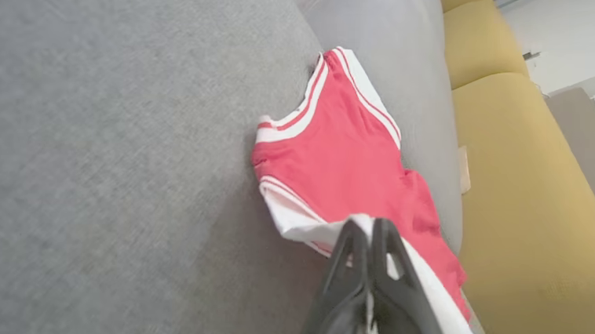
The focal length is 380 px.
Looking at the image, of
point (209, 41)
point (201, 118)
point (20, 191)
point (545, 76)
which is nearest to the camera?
point (20, 191)

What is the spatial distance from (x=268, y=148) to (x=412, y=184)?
0.205m

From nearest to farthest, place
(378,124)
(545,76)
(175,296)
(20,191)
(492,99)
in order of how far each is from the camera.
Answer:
(20,191) < (175,296) < (378,124) < (492,99) < (545,76)

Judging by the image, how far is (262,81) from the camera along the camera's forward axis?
0.900ft

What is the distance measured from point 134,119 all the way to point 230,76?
3.07 inches

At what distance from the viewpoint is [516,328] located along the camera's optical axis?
30.67 inches

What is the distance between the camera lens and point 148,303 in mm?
161

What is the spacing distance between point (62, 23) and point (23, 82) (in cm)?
3.4

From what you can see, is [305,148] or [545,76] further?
[545,76]

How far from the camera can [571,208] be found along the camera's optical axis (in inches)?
32.32

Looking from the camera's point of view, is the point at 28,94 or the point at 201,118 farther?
the point at 201,118

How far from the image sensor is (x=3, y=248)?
0.133m

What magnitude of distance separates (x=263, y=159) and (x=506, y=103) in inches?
53.85

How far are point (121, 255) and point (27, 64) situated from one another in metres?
0.077

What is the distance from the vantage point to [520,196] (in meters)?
0.932

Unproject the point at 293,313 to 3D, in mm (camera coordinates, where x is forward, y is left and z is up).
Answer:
(219, 3, -84)

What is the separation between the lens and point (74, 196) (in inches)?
6.06

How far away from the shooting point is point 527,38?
2.324m

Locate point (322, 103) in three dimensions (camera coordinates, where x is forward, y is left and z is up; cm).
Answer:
(32.4, -2.1, 5.2)

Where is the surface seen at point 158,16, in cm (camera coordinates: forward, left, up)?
(21.8, 7.0, 7.7)

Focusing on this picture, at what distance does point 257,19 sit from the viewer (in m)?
0.303

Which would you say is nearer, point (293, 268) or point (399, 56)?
point (293, 268)

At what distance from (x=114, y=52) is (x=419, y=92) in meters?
0.717
